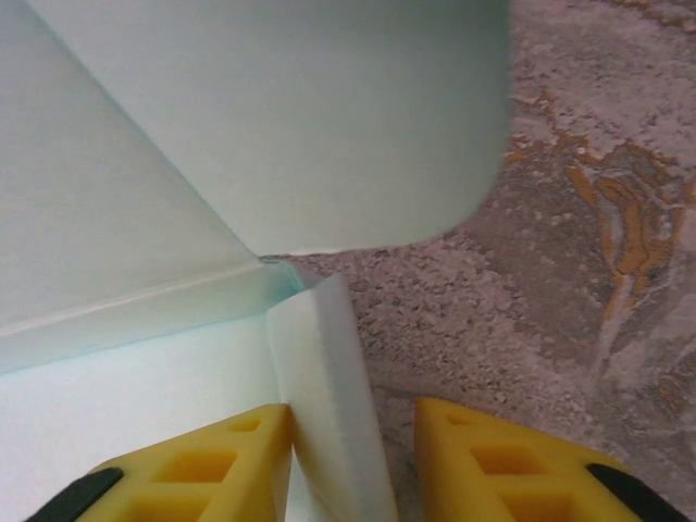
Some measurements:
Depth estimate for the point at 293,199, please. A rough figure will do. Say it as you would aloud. four inches
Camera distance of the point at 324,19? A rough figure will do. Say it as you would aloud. four inches
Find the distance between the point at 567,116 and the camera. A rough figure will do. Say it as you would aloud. four inches
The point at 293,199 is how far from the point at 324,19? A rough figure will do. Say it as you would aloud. two inches
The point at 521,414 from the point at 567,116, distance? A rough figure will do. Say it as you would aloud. three inches
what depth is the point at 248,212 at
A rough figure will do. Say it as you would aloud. four inches
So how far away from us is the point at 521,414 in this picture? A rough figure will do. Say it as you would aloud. four inches
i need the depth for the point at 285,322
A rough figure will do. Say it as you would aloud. four inches
